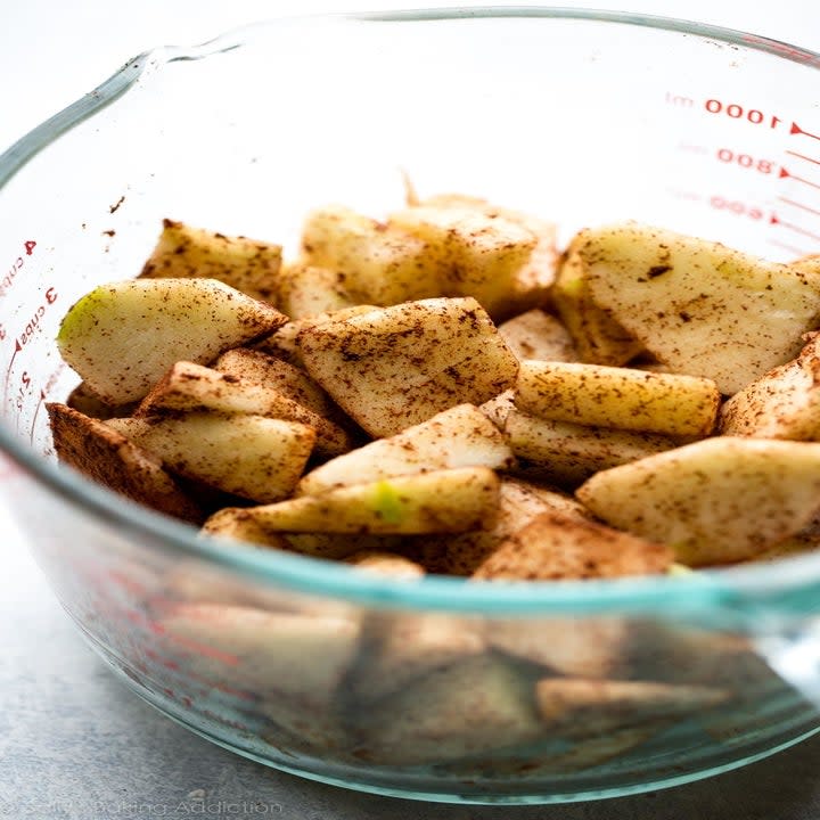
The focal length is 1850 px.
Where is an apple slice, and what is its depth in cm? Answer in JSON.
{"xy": [385, 506], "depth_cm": 32.8}
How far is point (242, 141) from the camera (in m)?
0.43
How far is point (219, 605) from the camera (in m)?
0.30
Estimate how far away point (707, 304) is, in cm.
37.4
